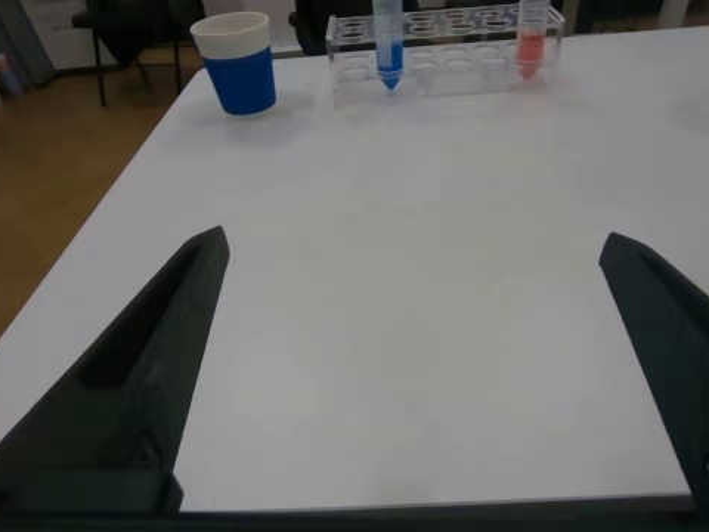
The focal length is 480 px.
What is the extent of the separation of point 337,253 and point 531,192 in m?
0.162

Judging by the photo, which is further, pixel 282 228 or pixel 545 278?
pixel 282 228

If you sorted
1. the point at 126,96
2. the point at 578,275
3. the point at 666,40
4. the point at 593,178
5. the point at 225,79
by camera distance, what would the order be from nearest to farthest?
the point at 578,275, the point at 593,178, the point at 225,79, the point at 666,40, the point at 126,96

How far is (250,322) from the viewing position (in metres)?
0.302

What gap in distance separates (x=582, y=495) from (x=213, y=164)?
0.388 m

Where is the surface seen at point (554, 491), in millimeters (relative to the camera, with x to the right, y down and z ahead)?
(90, 101, 210)

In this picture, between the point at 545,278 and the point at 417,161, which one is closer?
the point at 545,278

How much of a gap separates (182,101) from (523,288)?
456 mm

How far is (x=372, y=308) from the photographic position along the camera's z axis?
300 millimetres

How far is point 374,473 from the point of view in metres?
0.226

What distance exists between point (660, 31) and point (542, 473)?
632 mm

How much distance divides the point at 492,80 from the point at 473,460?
1.378 ft

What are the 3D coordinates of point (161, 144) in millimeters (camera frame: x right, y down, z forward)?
(-194, -123, 487)

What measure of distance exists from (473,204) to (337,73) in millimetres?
228

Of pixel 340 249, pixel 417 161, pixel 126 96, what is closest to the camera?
pixel 340 249

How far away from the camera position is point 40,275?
150.8 cm

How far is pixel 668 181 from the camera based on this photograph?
1.200ft

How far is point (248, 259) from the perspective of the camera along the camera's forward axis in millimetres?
345

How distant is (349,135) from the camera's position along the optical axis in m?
0.466

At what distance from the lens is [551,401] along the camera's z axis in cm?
24.2

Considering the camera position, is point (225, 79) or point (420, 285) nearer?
point (420, 285)

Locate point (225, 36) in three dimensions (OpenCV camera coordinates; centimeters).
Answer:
(-12.0, -21.4, 44.6)

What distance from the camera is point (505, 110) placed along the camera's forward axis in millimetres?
477
